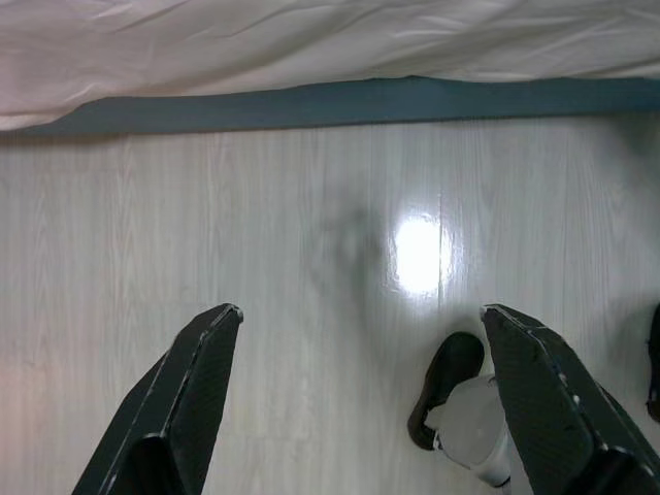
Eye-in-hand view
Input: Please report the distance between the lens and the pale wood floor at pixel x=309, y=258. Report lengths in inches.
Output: Maybe 27.3 inches.
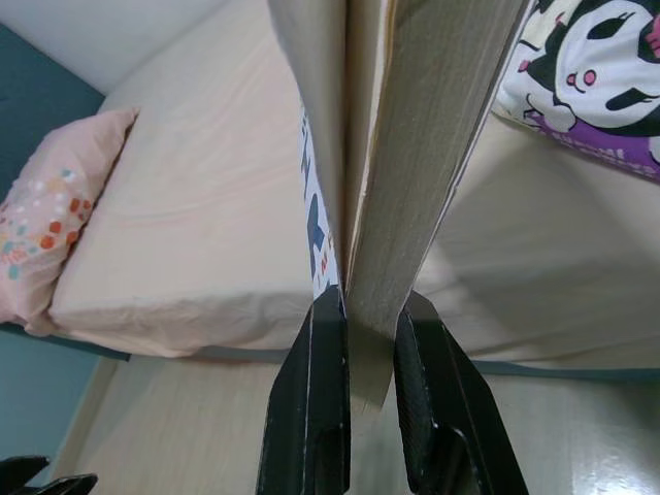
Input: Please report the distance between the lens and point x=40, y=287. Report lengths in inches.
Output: Maybe 40.0 inches.
